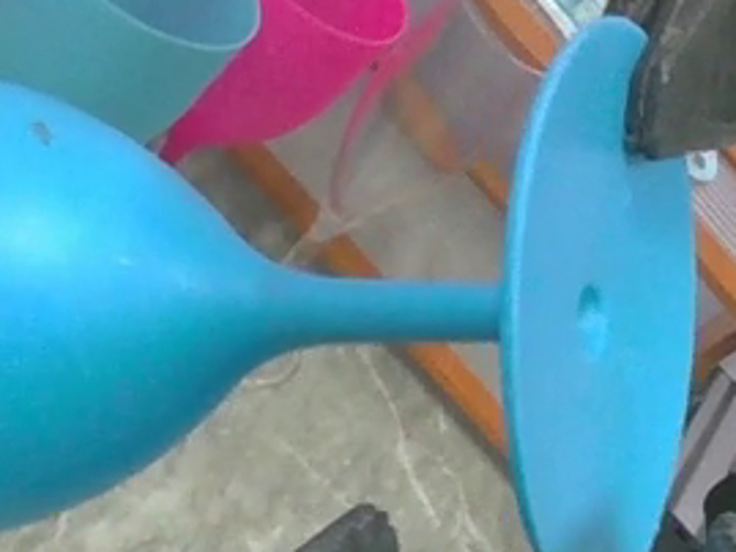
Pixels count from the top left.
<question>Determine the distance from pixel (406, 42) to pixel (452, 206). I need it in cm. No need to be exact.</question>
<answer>29</answer>
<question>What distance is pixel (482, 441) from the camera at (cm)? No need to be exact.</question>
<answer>64</answer>
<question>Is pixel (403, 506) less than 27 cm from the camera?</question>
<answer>no</answer>
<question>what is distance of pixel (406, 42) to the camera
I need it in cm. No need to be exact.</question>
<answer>47</answer>
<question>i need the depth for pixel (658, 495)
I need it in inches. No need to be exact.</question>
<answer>7</answer>
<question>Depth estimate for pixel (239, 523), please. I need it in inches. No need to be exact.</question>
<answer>20</answer>
